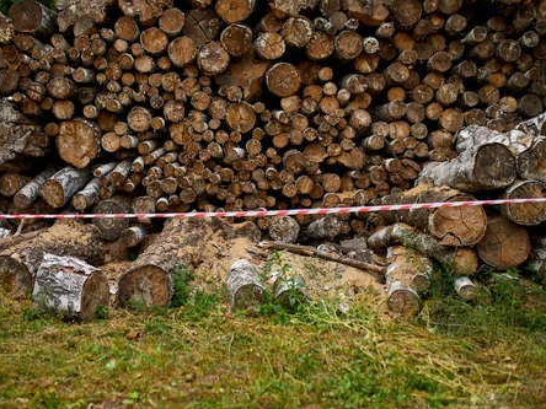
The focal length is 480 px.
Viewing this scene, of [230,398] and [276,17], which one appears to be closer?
[230,398]

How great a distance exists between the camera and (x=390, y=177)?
6.09 meters

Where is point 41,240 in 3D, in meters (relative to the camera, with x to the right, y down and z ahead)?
(-2.41, 0.37, 4.86)

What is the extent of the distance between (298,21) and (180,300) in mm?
3431

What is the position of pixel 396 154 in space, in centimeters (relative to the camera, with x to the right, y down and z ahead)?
(154, -63, 610)

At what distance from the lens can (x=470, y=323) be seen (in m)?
3.77

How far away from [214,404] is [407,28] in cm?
499

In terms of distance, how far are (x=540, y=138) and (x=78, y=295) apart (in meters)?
4.13

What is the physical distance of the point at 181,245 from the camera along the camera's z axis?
4.92m

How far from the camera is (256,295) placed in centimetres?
403

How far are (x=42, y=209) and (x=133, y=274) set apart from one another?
2515 mm

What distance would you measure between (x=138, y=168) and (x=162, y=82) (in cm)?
107

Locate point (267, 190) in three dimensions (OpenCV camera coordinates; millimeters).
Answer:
(-75, -173, 6159)

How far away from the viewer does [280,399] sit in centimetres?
266

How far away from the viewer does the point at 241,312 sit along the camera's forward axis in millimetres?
3885

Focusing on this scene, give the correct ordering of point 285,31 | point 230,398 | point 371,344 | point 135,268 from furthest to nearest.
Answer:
point 285,31
point 135,268
point 371,344
point 230,398

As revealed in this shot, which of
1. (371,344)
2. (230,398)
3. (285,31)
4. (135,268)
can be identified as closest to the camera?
(230,398)

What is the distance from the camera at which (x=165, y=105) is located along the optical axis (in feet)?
18.9

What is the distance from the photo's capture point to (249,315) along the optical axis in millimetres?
3921

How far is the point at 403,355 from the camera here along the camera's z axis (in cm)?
320

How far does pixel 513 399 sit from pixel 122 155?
490 cm

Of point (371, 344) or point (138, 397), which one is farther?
point (371, 344)

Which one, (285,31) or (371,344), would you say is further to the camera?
(285,31)
